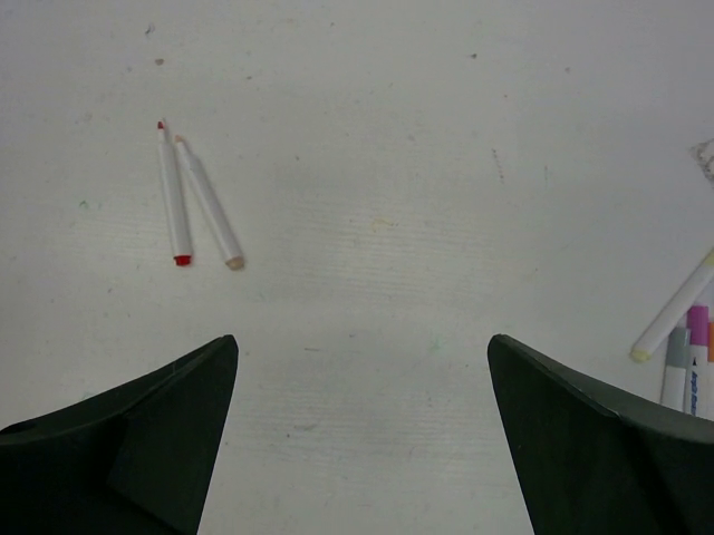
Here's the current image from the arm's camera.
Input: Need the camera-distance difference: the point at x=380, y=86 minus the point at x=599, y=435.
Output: 26.1 centimeters
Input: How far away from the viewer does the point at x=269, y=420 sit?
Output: 32.6 centimeters
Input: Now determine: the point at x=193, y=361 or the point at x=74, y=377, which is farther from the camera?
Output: the point at x=74, y=377
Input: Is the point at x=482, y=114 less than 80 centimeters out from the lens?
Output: yep
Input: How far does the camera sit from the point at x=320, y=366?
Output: 32.9 centimeters
